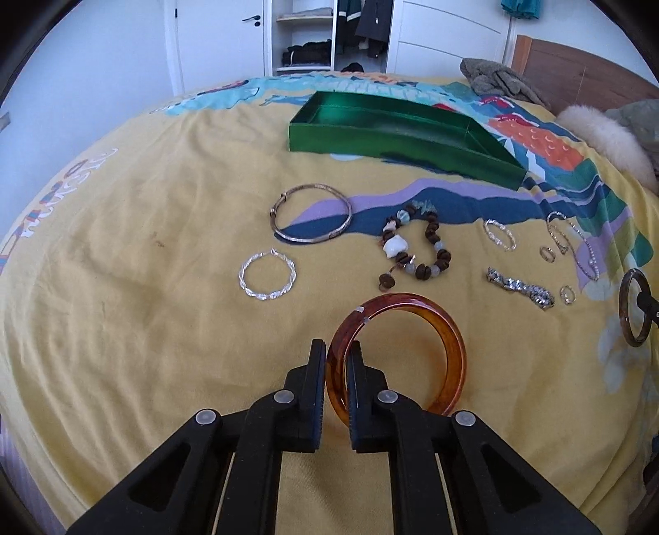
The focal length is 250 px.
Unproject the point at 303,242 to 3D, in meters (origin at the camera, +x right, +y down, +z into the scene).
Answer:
(-0.024, -0.028, 0.186)

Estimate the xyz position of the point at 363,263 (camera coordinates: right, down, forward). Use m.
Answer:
(0.019, -0.012, 0.174)

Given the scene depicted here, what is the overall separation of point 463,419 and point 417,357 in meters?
0.073

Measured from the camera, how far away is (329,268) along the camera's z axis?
0.171 metres

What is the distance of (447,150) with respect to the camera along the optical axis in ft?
0.800

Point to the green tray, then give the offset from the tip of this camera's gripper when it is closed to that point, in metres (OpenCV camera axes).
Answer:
(395,142), offset (0.066, -0.187, 0.114)

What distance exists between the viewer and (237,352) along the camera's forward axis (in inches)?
5.24

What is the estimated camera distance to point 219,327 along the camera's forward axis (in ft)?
0.463

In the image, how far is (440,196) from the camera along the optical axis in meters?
0.219

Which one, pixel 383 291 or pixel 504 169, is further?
pixel 504 169

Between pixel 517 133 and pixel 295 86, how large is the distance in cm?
57.1

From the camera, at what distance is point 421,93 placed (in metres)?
0.548

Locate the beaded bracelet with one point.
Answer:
[416, 251]

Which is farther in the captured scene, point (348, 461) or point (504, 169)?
point (504, 169)

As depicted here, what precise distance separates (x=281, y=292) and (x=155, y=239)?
131mm

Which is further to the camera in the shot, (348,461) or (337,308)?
(337,308)

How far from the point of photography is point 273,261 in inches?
6.85

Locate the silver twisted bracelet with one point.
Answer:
[268,275]

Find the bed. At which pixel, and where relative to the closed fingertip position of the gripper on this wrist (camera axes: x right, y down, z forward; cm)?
(123, 255), offset (-18.4, -5.6, 3.2)

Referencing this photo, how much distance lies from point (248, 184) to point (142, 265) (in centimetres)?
12.7

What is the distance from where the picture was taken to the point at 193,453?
4.8cm

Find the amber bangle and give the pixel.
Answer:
(448, 350)
